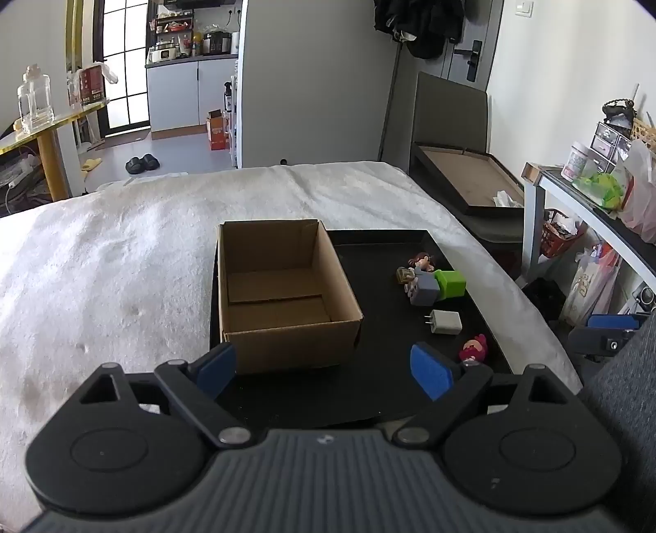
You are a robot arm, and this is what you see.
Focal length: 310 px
Can you see the pink-red figurine? True or false? -> true
Which is further into the scene, the point at (149,484) or the white plug adapter? Don't guess: give "not visible" if it isn't shown. -> white plug adapter
Where in the image do you see the grey-blue block, and how far from the camera (in centimeters)? Don't guess: give "not visible" if it isn't shown. -> (424,290), 45.6cm
